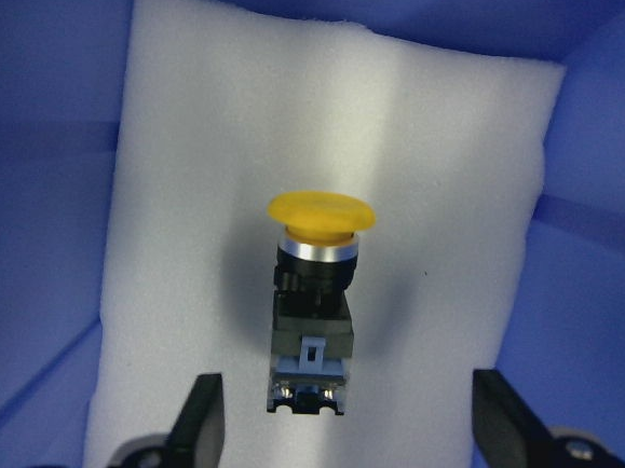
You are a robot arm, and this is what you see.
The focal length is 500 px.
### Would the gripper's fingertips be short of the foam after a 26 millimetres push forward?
yep

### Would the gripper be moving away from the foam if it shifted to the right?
yep

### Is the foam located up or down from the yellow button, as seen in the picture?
up

